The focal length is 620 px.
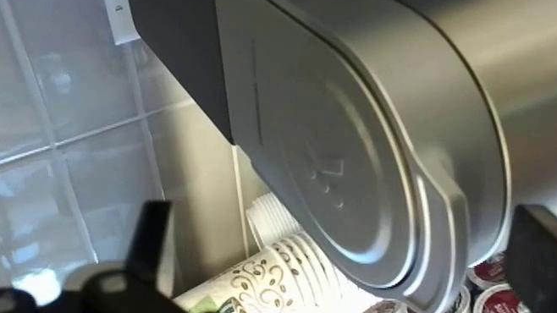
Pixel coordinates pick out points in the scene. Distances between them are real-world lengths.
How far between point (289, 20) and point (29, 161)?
0.485 meters

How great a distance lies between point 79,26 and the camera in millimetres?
589

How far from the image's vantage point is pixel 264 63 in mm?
279

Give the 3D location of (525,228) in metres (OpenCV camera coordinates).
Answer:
(0.059, 0.018, 0.157)

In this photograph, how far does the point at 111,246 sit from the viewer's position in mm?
772

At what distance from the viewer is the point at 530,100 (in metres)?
0.220

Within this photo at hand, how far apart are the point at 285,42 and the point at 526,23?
8.7 centimetres

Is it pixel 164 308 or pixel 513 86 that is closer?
pixel 164 308

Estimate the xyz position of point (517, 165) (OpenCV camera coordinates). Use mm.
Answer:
(80, 3, 219)

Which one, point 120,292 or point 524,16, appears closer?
point 120,292

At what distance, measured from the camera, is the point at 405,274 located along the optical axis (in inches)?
9.04

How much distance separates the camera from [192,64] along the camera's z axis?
0.380 m

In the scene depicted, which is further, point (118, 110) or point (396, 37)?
point (118, 110)

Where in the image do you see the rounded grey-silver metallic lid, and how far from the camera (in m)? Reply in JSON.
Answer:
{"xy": [317, 148], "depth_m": 0.257}

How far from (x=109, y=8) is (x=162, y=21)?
21.4 cm

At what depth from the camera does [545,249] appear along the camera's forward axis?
0.148 meters

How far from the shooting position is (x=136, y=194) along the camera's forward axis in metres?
0.745

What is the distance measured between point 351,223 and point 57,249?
0.570m

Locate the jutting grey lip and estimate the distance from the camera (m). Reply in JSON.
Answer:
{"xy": [442, 255], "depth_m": 0.209}
